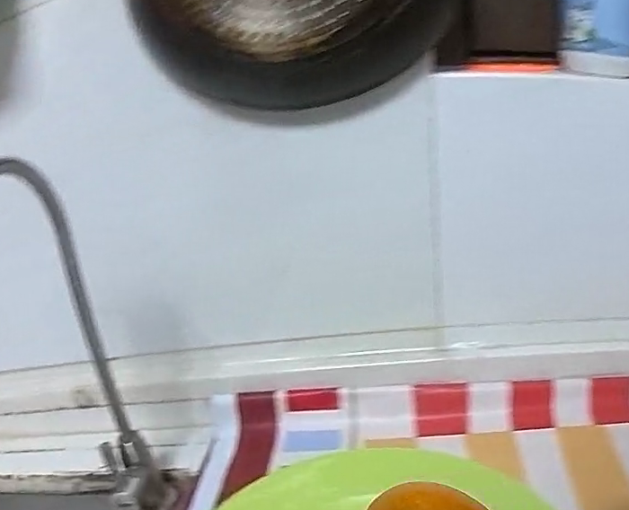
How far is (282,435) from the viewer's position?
15.75 inches

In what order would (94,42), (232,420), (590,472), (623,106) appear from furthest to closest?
(232,420), (94,42), (623,106), (590,472)

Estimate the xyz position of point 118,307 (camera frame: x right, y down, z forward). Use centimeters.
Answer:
(-16.1, 3.5, 43.2)

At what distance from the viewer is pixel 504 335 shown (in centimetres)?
39.8

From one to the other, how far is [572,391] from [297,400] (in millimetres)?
211

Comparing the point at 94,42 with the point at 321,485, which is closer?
the point at 321,485

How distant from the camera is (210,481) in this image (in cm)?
36.3

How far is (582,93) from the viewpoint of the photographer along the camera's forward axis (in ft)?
1.104

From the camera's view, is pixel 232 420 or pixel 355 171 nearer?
pixel 355 171

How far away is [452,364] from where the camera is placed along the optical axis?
39.4cm

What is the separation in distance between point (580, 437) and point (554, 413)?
0.101 ft

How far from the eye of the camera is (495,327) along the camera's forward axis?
0.397 metres

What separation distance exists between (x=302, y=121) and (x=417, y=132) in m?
0.077

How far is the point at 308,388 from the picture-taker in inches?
16.20

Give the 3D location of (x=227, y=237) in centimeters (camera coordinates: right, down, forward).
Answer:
(-6.3, -1.4, 40.2)

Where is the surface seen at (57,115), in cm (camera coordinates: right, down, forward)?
(-20.0, -11.6, 38.7)

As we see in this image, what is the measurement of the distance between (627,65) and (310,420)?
13.97 inches

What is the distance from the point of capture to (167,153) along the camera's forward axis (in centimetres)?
38.7

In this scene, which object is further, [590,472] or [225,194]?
[225,194]

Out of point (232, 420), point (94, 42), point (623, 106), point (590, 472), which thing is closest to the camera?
point (590, 472)

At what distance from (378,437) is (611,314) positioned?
0.205 m

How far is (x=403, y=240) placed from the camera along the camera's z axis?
387 mm

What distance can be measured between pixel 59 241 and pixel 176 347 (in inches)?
6.28
